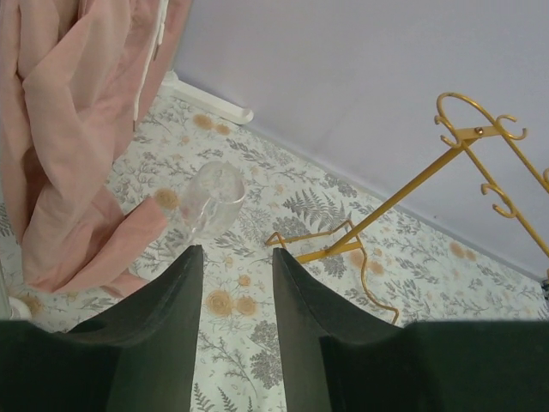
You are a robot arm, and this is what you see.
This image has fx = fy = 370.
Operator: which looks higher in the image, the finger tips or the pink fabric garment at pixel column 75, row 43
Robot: the pink fabric garment at pixel column 75, row 43
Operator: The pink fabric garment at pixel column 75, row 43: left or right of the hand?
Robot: left
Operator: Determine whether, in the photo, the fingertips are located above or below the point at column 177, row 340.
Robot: above
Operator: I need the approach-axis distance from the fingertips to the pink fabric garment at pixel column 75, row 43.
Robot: 0.098 m
